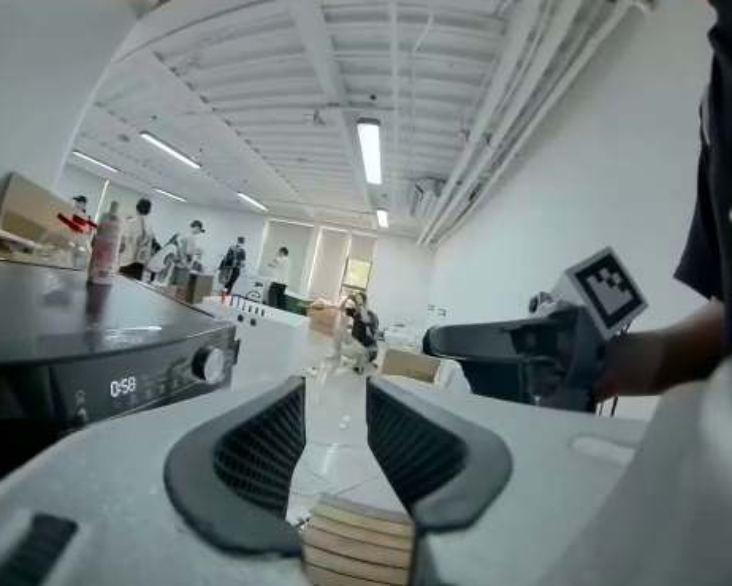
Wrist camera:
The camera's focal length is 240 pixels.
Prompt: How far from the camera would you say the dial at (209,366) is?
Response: Depth: 0.40 m.

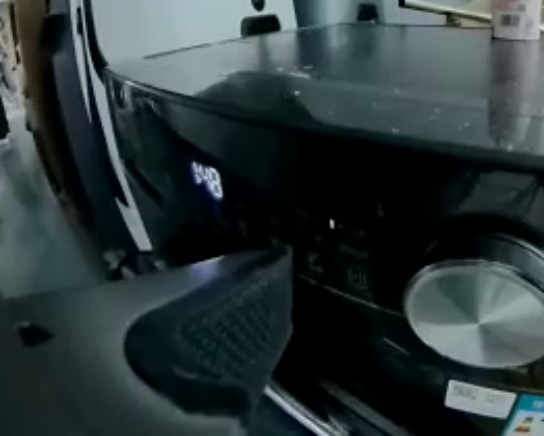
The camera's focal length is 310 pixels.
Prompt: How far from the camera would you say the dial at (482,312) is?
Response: Depth: 0.10 m.

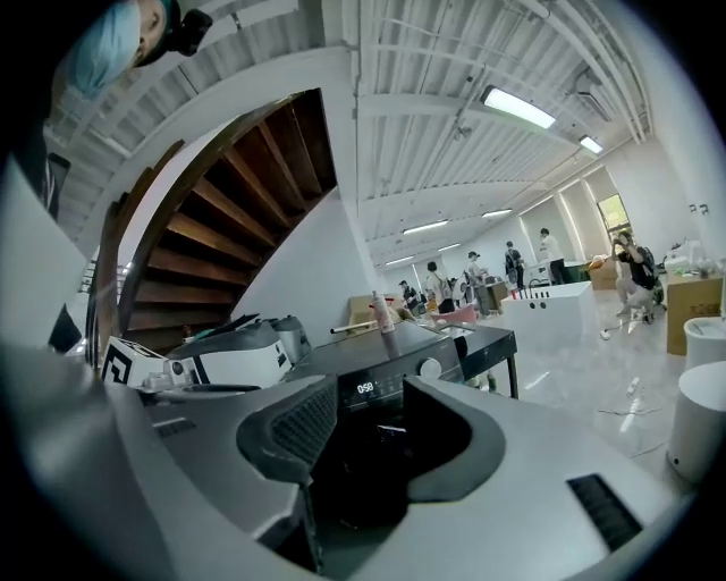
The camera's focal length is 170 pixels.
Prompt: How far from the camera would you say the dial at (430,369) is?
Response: Depth: 0.43 m.

